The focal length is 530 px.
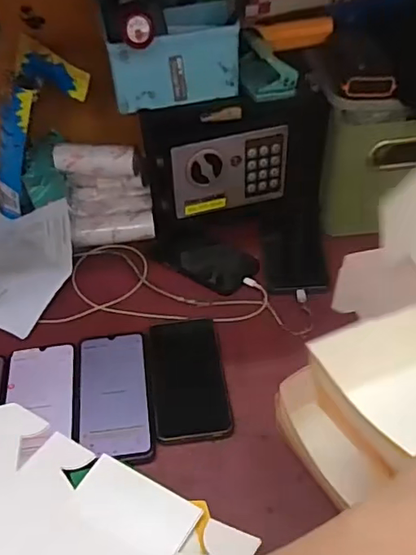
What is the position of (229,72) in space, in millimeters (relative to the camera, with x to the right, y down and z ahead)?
(24, -230, 676)

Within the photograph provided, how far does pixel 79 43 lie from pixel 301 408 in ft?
1.962

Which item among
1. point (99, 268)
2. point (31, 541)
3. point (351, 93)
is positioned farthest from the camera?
point (99, 268)

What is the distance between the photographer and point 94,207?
2.476 feet

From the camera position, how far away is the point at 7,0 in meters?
0.735

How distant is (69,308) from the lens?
66.5 cm

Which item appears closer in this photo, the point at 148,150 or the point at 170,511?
the point at 170,511

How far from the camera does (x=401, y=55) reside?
0.803 metres

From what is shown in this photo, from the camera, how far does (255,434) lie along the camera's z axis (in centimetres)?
51.2

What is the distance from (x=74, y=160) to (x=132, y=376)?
1.087 ft

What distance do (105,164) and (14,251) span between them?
0.172 meters

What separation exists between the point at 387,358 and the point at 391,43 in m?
0.546

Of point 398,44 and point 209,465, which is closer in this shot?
point 209,465

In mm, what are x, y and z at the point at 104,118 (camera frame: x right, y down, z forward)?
(-150, -220, 819)

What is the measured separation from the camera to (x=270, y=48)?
0.733 meters

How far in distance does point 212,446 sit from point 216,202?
354 mm

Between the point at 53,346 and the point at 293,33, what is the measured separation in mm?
489

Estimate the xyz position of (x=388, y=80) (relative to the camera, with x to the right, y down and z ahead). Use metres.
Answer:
(0.195, -0.205, 0.637)

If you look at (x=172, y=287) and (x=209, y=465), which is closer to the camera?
(x=209, y=465)

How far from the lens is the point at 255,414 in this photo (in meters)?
0.530

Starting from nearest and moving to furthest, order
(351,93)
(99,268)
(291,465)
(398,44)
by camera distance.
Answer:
(291,465)
(351,93)
(99,268)
(398,44)

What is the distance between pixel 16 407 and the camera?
51.3cm

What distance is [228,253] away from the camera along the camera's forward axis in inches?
31.57
